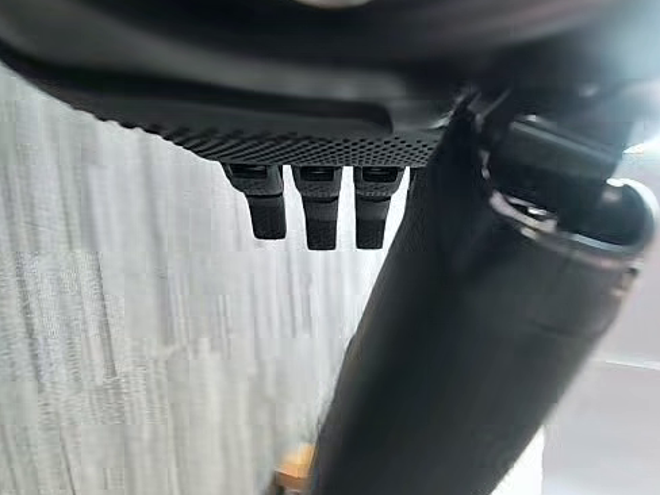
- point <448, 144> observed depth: 6 cm
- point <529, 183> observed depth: 6 cm
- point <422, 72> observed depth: 6 cm
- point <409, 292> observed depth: 7 cm
